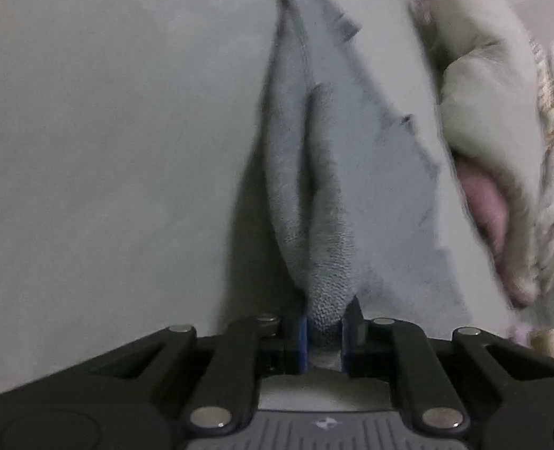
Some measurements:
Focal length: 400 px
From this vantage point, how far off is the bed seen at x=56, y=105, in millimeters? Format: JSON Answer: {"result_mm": 118}
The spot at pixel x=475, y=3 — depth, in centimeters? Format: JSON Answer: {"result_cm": 86.0}
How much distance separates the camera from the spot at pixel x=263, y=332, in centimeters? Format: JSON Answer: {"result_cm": 10.6}
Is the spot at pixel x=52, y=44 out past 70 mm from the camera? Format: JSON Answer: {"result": true}
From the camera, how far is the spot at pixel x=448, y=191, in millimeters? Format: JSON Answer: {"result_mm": 630}
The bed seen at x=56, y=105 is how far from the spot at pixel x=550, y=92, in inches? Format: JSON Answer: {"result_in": 41.6}
